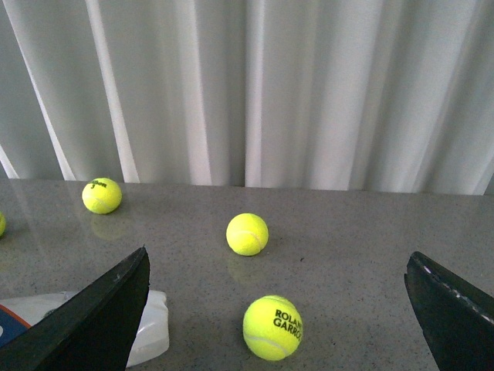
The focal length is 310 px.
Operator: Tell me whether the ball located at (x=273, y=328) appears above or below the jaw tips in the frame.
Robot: The ball located at (x=273, y=328) appears below the jaw tips in the frame.
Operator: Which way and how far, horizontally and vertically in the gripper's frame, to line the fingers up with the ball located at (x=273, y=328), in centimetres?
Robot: You'd move 2 centimetres to the right and 22 centimetres down.
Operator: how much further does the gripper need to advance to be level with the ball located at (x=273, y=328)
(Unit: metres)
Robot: The ball located at (x=273, y=328): 0.13 metres.
